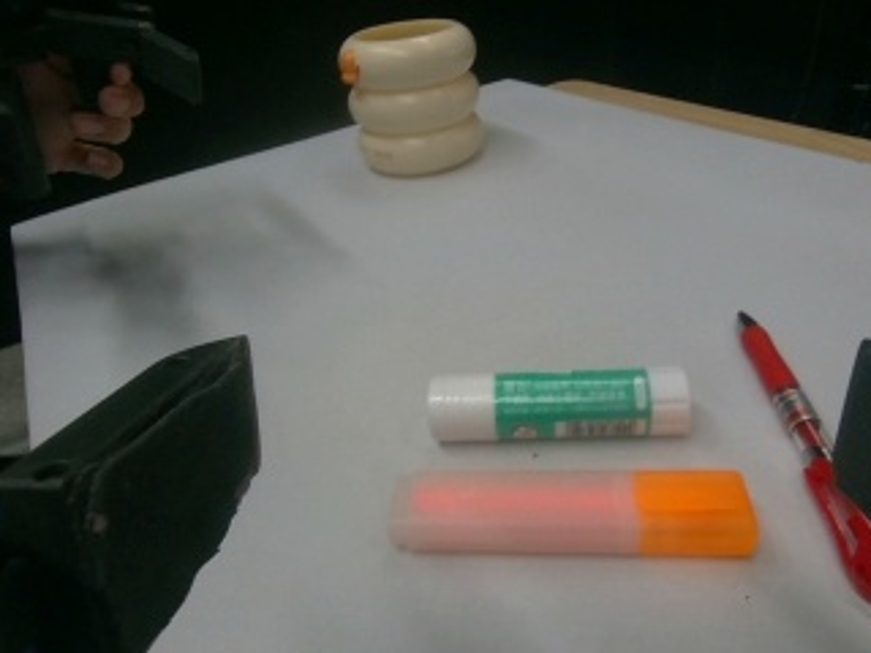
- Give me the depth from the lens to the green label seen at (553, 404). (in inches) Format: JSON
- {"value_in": 8.5}
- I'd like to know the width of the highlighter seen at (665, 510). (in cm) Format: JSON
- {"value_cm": 2.5}
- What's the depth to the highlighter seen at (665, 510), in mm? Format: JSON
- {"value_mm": 180}
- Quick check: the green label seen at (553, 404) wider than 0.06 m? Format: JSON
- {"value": false}
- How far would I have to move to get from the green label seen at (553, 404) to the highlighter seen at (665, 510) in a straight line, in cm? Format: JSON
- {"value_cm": 5.4}
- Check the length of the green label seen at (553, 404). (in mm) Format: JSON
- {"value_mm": 55}
